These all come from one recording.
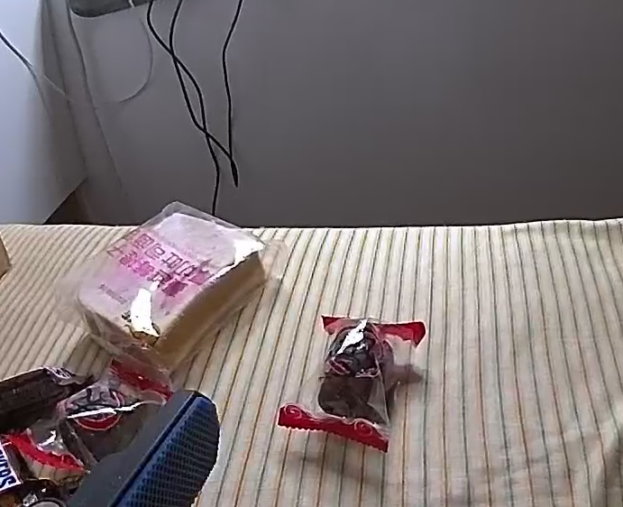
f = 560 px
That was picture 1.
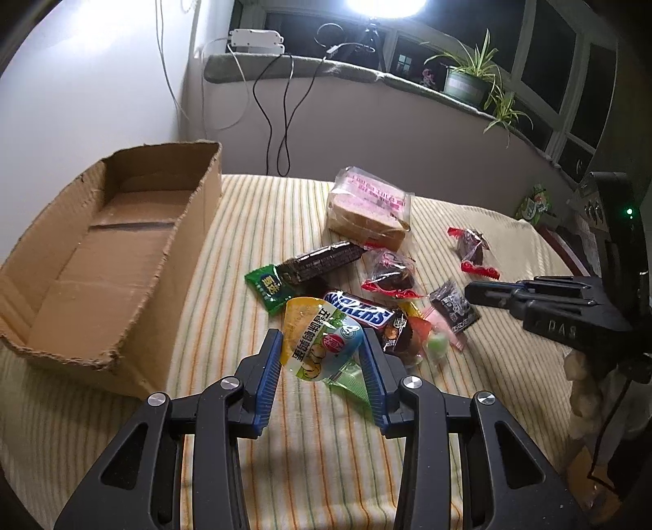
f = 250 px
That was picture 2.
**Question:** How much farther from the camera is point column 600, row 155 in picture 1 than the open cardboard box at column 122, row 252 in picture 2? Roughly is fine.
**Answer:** 46 centimeters

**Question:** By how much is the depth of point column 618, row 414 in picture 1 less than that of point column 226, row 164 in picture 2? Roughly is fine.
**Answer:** 36 centimeters

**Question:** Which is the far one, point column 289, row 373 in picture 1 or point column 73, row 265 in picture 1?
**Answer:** point column 73, row 265 in picture 1

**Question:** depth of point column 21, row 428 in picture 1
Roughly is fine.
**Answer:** about 28 centimeters

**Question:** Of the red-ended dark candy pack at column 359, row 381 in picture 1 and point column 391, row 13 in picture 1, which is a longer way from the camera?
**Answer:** point column 391, row 13 in picture 1

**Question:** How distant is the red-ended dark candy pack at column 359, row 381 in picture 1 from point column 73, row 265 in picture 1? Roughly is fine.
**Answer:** about 26 centimeters

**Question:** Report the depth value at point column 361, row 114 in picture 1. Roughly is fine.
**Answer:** about 67 centimeters

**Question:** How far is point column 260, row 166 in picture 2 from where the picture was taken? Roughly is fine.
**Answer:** about 62 centimeters

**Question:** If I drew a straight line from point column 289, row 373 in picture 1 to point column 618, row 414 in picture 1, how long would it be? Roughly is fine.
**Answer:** about 17 centimeters

